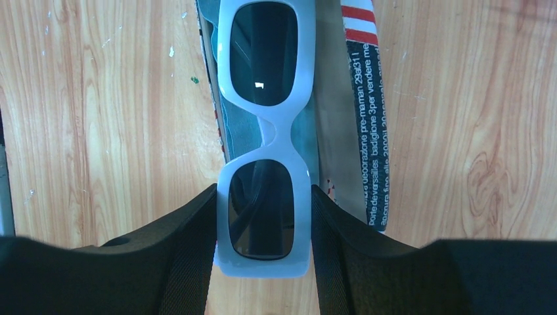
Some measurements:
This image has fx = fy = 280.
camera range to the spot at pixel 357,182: 0.114 m
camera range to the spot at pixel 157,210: 0.221 m
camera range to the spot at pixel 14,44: 0.207 m
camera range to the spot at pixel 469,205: 0.200 m
